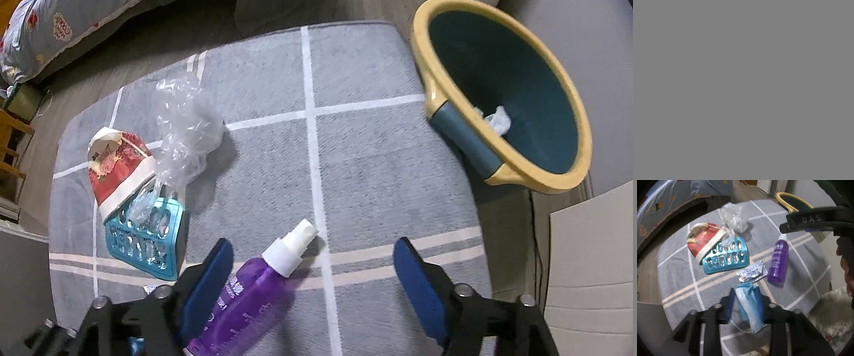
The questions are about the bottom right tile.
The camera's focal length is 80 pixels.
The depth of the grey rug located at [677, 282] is 151 millimetres.
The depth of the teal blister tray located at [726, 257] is 163 millimetres.
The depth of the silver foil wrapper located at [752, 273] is 154 millimetres.
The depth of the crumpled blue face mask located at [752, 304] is 109 millimetres.
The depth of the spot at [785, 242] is 157 millimetres.
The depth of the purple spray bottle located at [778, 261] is 144 millimetres.
